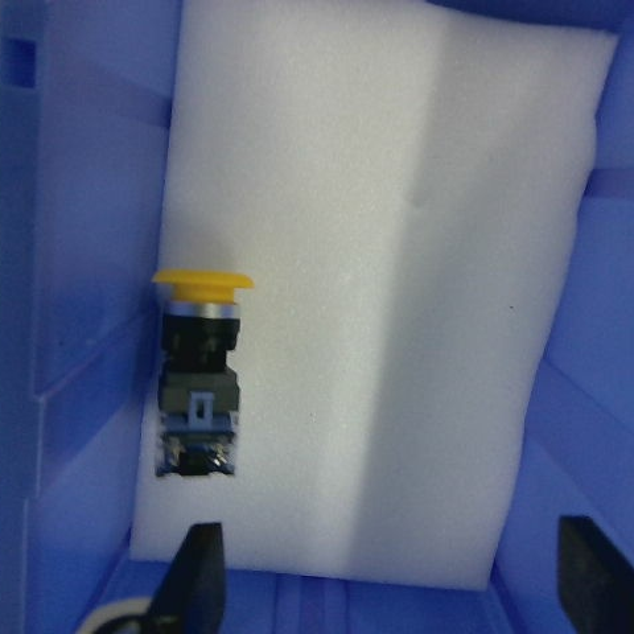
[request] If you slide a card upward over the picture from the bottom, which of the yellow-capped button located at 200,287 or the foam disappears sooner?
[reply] the yellow-capped button
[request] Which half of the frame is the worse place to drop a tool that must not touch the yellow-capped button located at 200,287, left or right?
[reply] left
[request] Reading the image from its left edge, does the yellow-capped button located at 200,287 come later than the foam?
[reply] no
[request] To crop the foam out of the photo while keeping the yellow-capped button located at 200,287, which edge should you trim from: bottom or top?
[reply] top
